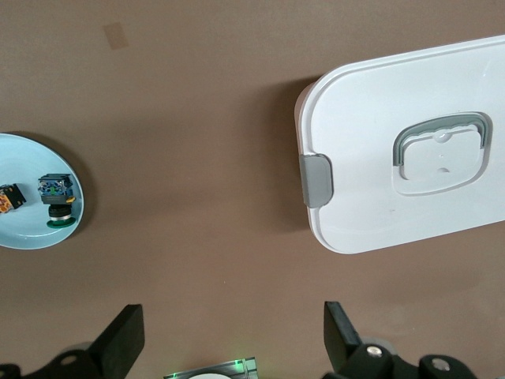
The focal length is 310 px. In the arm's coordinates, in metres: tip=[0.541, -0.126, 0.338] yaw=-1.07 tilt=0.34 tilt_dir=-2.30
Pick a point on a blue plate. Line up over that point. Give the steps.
Blue plate: at (27, 159)
Spot straight below the gripper: (221, 147)
Gap right in the image: about -0.286 m
Gap up in the image: about -0.001 m
Image right, in the arm's axes = (cos(yaw), sin(yaw)) = (cos(-1.07), sin(-1.07)) = (0.480, -0.877)
Image up, in the arm's axes = (-sin(yaw), cos(yaw)) = (0.877, 0.480)
Move = gap right * image right + gap up * image up = -0.286 * (0.480, -0.877) + (-0.001) * (0.877, 0.480) = (-0.138, 0.250) m
Target = tip + move = (0.541, -0.126) + (-0.138, 0.250) = (0.403, 0.124) m
Distance to move = sqrt((-0.138)^2 + 0.250^2) = 0.286 m
Lined up before the move (within 0.02 m)? 0.286 >= 0.02, so no
